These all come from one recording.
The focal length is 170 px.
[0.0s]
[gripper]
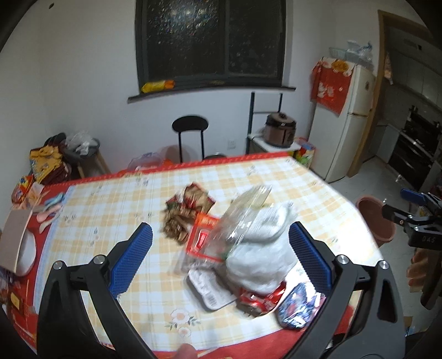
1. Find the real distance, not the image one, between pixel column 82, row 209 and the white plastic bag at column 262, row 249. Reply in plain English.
Looks like 62.4 cm.
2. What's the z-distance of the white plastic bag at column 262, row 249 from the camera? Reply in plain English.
Roughly 25.5 cm.
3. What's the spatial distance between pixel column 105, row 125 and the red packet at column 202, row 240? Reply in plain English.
~126.5 cm
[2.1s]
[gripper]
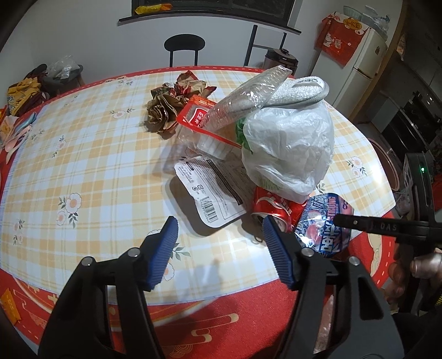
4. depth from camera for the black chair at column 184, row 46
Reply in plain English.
Approximately 79.1 cm.
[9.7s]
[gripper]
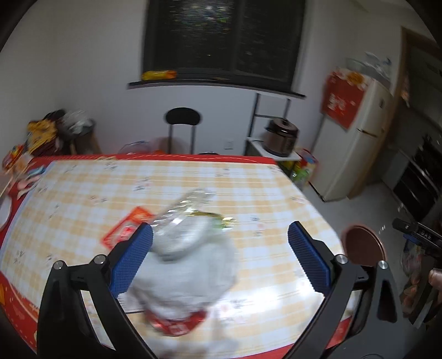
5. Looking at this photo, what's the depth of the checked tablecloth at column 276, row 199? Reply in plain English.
51.2 cm from the camera.
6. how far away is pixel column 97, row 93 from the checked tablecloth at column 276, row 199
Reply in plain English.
My estimate is 142.3 cm.
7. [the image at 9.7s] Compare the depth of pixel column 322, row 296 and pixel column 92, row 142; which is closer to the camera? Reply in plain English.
I'd say pixel column 322, row 296.
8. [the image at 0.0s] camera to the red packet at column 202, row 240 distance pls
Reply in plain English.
I'd say 34.1 cm.
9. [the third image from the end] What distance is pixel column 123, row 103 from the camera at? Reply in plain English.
104.7 cm from the camera.
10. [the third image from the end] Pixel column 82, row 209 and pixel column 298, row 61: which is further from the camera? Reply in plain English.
Pixel column 298, row 61 is deeper.
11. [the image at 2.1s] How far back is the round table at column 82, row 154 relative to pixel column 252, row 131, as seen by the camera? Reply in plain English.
Around 9.6 cm, I think.
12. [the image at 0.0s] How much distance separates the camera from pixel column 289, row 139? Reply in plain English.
That's 137.3 cm.
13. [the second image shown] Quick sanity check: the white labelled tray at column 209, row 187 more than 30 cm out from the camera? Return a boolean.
False
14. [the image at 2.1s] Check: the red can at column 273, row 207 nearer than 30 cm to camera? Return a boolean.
True
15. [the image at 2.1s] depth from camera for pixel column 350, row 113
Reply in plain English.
151.9 cm, roughly.
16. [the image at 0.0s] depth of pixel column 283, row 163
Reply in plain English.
The depth is 70.4 cm.
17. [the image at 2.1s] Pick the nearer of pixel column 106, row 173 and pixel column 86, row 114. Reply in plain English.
The nearer one is pixel column 106, row 173.
